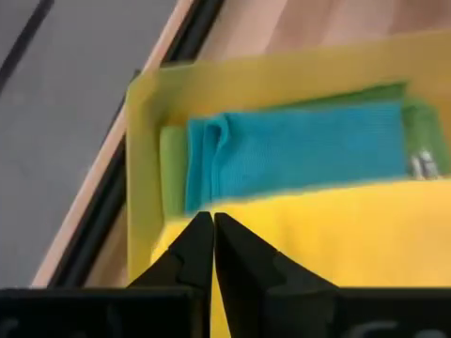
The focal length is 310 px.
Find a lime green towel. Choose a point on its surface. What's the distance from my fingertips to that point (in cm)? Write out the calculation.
Where the fingertips would meet: at (213, 225), depth ≈ 11.0 cm
Lime green towel: at (174, 169), depth ≈ 21.6 cm
Forward = object depth - fingertip depth = 21.6 - 11.0 = 10.6 cm
Right of the fingertips ≈ -1.8 cm
Down from the fingertips ≈ -2.1 cm
Total distance = √(forward² + right² + down²) = √(10.6² + (-1.8)² + (-2.1)²) = 11.0 cm
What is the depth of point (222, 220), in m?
0.10
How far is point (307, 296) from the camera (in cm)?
4.0
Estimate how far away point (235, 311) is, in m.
0.07
